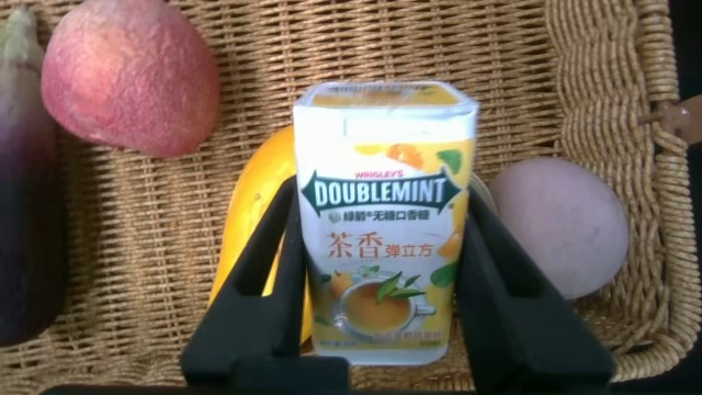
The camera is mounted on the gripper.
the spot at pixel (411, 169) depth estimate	3.6 in
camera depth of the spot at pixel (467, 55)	7.9 in
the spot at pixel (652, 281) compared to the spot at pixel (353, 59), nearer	the spot at pixel (652, 281)
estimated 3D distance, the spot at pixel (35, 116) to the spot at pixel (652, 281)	11.6 in
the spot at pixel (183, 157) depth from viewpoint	7.9 in
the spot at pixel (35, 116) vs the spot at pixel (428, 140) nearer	the spot at pixel (428, 140)
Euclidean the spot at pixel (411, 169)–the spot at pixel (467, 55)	5.5 in
